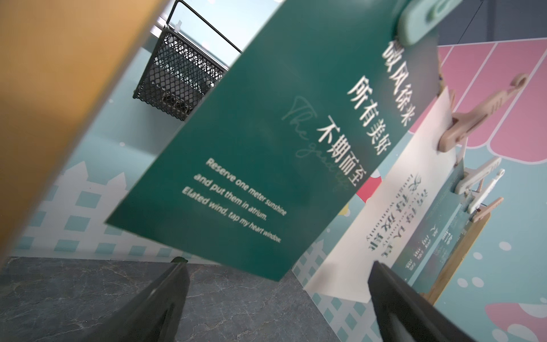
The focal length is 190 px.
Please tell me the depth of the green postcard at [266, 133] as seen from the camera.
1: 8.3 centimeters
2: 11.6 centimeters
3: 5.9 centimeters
1
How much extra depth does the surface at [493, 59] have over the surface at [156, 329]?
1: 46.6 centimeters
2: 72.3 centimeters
1
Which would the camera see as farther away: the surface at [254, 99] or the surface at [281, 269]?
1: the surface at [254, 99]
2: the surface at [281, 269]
2
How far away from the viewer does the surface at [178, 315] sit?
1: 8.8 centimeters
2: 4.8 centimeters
1
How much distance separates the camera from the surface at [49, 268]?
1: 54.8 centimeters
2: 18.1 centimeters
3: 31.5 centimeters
3
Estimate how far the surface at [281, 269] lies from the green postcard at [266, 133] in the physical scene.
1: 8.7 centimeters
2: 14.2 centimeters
1
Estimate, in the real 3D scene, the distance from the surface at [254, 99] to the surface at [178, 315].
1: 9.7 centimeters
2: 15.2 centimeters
1
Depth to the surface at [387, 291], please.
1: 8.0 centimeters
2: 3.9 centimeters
1
